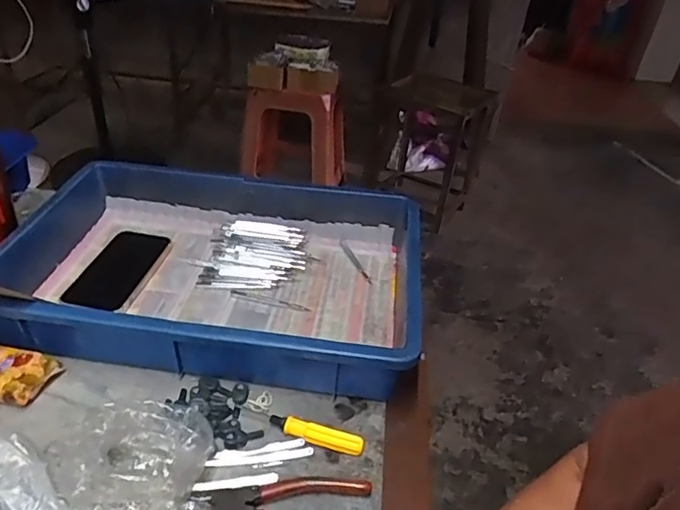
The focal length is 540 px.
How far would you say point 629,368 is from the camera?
4.373 ft

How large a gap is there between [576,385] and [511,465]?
0.280m

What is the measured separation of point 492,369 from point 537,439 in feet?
0.672

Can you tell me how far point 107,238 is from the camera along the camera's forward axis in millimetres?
661

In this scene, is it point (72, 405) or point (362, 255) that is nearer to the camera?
point (72, 405)

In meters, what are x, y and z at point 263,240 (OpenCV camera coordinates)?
(-0.095, -0.018, 0.667)

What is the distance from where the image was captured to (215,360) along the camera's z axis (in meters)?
0.493

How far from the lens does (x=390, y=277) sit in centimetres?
64.8

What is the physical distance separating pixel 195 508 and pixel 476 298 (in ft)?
4.181

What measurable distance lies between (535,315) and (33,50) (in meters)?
2.216

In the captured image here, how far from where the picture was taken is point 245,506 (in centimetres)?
40.7

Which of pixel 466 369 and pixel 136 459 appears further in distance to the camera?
pixel 466 369

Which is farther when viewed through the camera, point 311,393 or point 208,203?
point 208,203

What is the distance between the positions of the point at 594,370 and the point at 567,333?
0.426 feet

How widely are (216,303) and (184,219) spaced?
17.3cm

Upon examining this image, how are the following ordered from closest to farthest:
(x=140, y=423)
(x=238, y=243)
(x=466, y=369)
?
1. (x=140, y=423)
2. (x=238, y=243)
3. (x=466, y=369)

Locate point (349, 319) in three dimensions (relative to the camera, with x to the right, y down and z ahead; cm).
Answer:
(1.0, 6.9, 59.0)

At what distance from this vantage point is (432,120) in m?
1.993

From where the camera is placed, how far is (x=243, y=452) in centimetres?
45.3

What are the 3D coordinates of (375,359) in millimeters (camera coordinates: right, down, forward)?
(30, 87, 454)

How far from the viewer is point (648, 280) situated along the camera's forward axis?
1.701 metres

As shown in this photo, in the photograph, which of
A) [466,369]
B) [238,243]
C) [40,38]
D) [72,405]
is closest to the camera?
[72,405]

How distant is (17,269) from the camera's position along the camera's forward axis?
606mm
